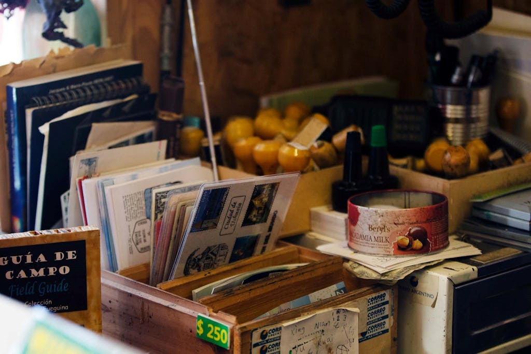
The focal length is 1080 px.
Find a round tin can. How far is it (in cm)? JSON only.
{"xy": [397, 222], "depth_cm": 113.2}
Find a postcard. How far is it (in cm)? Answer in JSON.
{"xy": [234, 221], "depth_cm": 114.8}
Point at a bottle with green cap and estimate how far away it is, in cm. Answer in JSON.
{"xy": [379, 161], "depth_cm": 124.0}
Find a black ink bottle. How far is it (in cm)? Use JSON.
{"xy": [350, 174], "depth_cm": 123.6}
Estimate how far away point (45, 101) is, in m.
1.207
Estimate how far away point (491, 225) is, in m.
1.218
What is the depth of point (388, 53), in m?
1.700
